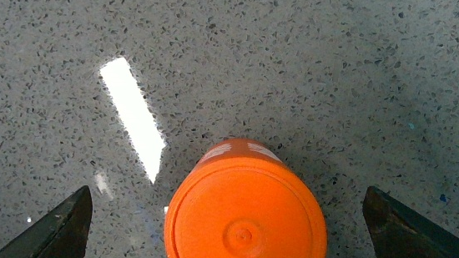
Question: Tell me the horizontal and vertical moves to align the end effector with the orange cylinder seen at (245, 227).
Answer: Move 0.7 cm to the right and 0.1 cm down to align with the orange cylinder seen at (245, 227).

